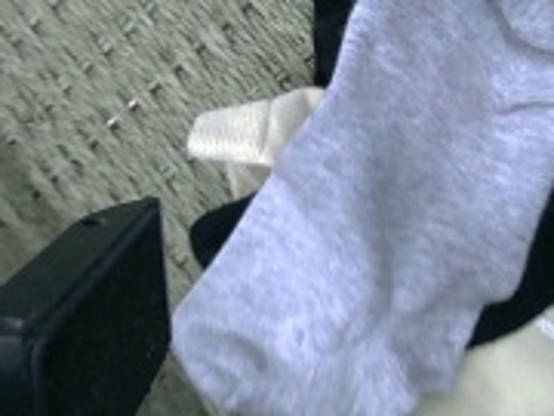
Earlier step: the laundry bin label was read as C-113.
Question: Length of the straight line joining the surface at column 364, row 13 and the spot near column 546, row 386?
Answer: 115 mm.

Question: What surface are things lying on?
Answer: A woven, textured surface

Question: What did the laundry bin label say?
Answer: C-113

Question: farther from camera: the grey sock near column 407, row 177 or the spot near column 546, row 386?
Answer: The spot near column 546, row 386.

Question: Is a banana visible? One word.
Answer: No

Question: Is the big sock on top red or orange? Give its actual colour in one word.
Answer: Grey

